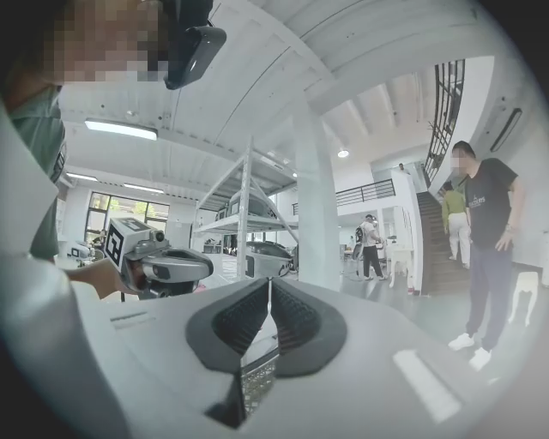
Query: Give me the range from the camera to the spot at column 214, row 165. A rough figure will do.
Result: roughly 252cm
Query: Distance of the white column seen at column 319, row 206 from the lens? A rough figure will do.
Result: roughly 84cm
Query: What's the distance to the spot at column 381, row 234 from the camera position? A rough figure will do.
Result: roughly 414cm
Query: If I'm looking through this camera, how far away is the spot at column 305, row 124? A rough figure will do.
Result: roughly 101cm
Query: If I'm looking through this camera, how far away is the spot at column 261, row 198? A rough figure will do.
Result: roughly 94cm
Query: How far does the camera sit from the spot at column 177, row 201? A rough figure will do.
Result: roughly 409cm
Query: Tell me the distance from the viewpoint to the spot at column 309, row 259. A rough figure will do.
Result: roughly 84cm
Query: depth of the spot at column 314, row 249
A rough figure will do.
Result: roughly 82cm
